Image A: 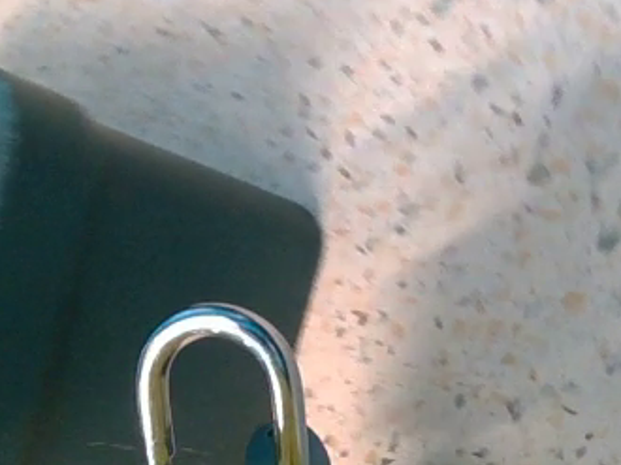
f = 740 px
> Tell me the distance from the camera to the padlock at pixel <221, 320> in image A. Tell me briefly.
It's 9.1cm away.
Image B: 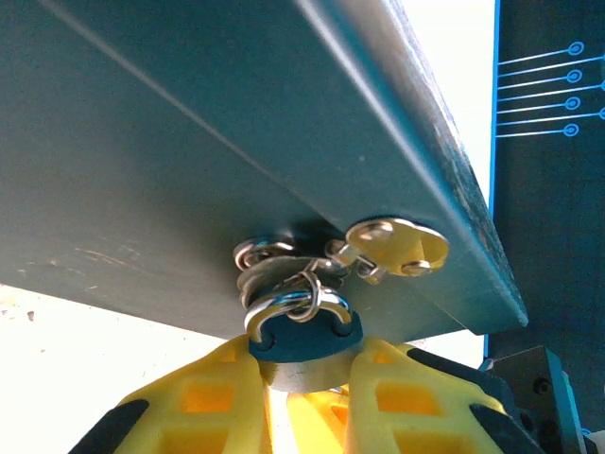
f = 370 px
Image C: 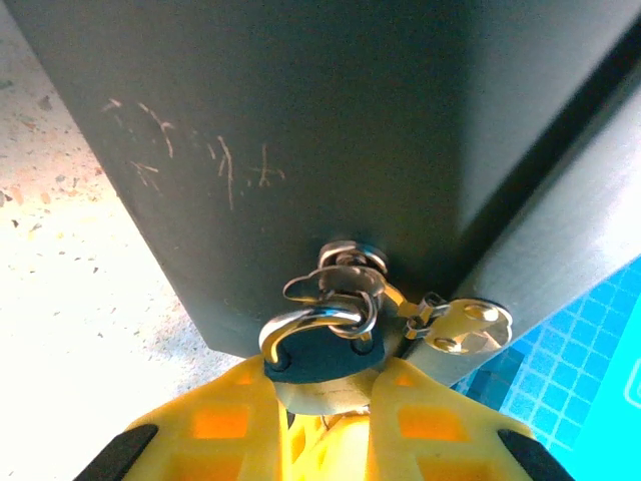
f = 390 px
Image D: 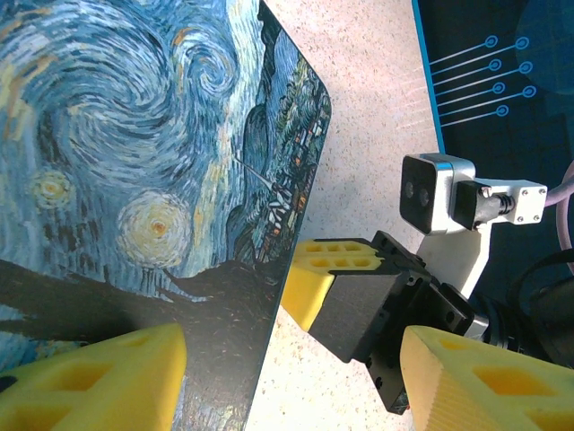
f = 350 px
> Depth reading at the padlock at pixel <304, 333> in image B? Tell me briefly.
Approximately 8.2cm.
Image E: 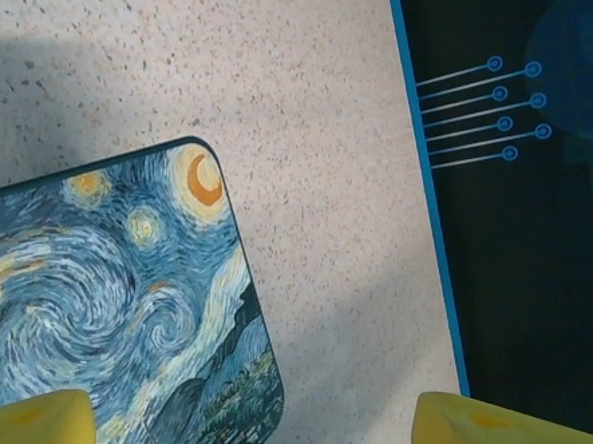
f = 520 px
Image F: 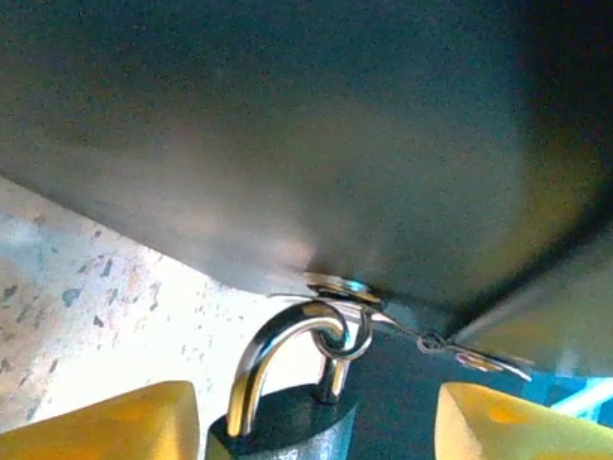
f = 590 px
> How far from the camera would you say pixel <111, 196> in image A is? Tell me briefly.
Pixel <111, 196> in image A sits about 11.1cm away.
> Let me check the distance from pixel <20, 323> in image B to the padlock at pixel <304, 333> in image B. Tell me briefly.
Best guess: 9.2cm.
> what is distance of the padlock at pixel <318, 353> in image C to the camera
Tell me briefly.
Its depth is about 8.1cm.
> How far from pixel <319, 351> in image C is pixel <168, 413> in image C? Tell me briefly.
The distance is about 3.1cm.
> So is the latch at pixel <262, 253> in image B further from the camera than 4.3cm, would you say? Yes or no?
Yes.
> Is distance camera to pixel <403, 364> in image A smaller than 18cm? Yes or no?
Yes.
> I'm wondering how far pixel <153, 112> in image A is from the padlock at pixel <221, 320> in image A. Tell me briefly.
It comes to 12.5cm.
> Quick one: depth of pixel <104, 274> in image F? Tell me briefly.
I'd estimate 10.4cm.
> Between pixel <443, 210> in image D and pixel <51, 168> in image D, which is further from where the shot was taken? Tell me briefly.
pixel <443, 210> in image D
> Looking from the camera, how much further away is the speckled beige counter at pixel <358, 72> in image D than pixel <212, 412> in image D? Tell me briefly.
27.1cm more distance.
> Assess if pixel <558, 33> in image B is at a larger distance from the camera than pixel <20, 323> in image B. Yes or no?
Yes.
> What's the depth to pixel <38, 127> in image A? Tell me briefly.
10.1cm.
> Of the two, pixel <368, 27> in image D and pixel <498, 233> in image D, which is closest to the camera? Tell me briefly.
Should be pixel <368, 27> in image D.
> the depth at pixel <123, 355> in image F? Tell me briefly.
11.9cm.
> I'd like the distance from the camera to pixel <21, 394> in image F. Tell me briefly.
Somewhere near 9.0cm.
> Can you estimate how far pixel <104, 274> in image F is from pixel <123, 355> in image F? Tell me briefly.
Somewhere around 2.3cm.
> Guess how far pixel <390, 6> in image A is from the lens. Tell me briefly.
Approximately 16.0cm.
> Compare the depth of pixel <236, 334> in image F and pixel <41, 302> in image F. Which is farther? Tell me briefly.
Pixel <236, 334> in image F is the more distant one.
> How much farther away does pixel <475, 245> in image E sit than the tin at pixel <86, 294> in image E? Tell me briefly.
by 55.6cm
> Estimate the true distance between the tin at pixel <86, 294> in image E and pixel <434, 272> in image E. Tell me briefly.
Somewhere around 55.1cm.
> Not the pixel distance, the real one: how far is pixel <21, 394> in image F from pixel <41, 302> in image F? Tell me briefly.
That's roughly 1.5cm.
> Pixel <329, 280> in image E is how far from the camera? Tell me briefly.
43.0cm from the camera.
